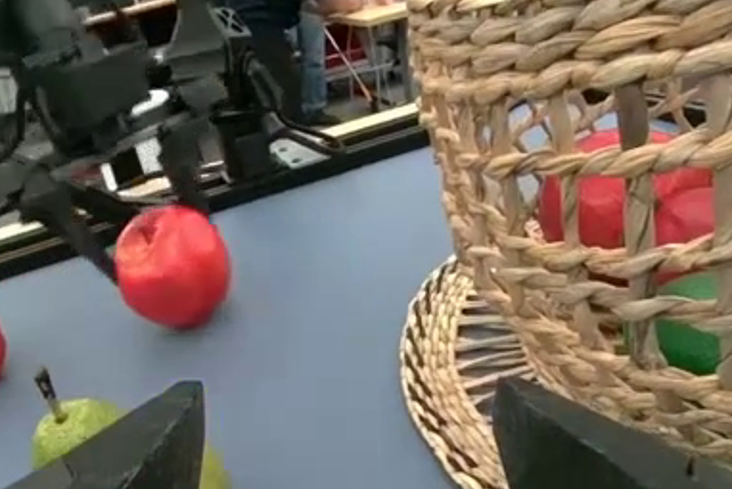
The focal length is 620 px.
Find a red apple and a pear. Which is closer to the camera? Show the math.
Red apple: at (173, 257), depth: about 38.6 cm
Pear: at (79, 419), depth: about 21.1 cm
Comparison: 21.1 < 38.6
Answer: pear
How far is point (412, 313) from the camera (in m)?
0.368
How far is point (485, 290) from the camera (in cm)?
25.1
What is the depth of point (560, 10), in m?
0.160
